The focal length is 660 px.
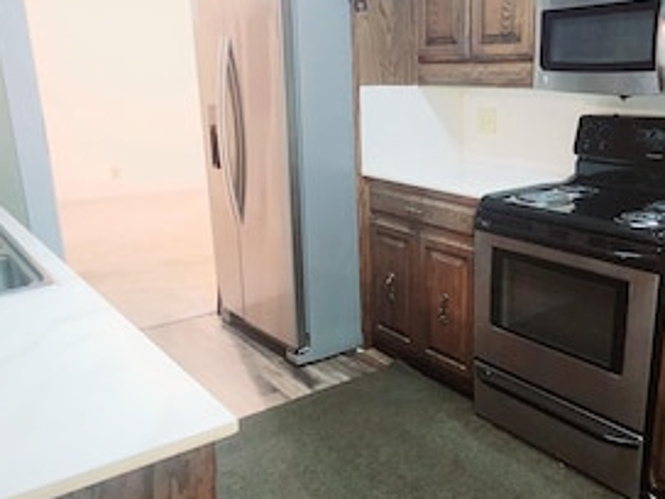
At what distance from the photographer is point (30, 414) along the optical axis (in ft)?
2.95

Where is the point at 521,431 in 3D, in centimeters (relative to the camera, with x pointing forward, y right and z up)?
(226, 68, -65)

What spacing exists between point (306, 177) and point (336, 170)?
16 centimetres

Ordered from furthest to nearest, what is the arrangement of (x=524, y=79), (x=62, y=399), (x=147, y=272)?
(x=147, y=272)
(x=524, y=79)
(x=62, y=399)

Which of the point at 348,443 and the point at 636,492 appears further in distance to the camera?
the point at 348,443

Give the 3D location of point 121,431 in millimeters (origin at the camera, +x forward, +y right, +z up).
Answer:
(842, -253, -224)

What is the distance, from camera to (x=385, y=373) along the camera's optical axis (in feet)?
9.58

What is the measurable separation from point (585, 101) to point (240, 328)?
2.08 metres

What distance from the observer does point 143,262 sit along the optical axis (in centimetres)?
489

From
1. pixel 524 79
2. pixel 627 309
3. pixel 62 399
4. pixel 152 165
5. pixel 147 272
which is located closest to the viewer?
pixel 62 399

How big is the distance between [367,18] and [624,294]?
64.4 inches

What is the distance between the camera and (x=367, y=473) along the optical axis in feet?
7.16

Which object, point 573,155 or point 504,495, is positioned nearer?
point 504,495

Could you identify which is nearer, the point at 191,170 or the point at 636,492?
the point at 636,492

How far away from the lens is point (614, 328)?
1868 millimetres

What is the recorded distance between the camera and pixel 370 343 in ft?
10.4

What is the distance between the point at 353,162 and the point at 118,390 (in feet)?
7.08

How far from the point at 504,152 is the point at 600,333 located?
3.88 feet

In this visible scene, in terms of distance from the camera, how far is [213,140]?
3.30 m

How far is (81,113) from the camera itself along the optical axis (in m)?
6.98

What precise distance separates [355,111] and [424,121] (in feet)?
1.24

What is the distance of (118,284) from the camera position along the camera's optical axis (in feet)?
14.5

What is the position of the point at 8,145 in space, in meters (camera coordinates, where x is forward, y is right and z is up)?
(3.08, -1.38, 0.45)
